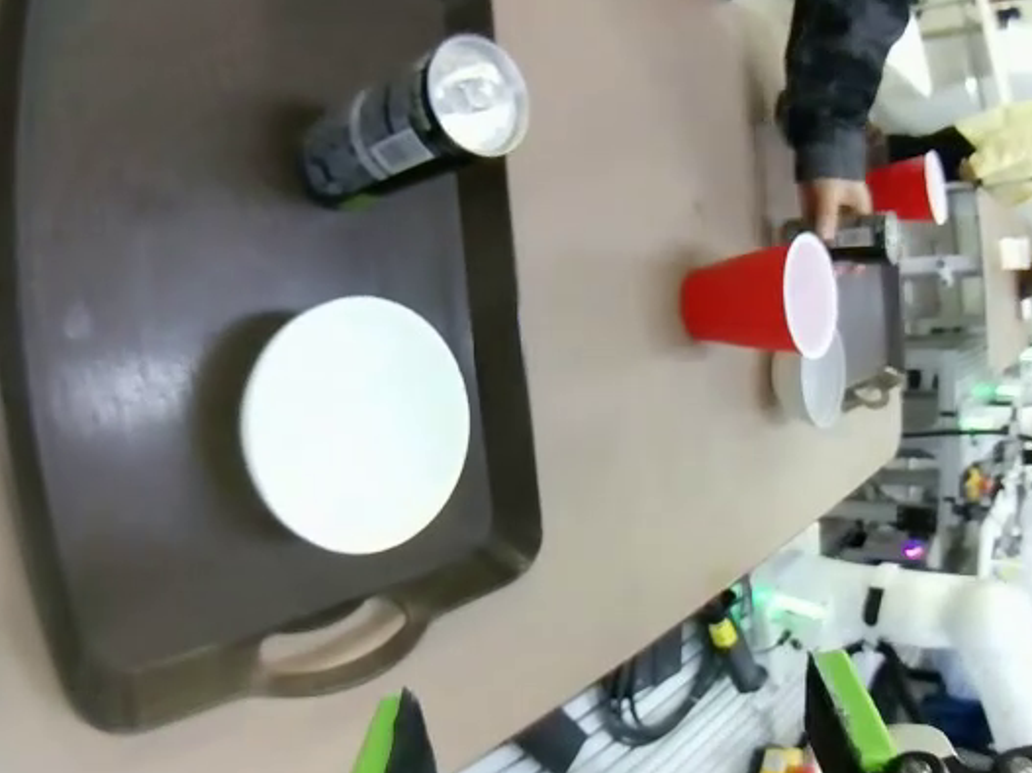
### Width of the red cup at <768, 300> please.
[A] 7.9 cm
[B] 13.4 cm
A

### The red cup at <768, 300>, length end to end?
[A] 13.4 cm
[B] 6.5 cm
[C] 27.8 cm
A

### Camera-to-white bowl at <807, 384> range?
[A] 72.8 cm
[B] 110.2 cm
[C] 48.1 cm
A

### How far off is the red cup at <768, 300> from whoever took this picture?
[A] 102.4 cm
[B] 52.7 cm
B

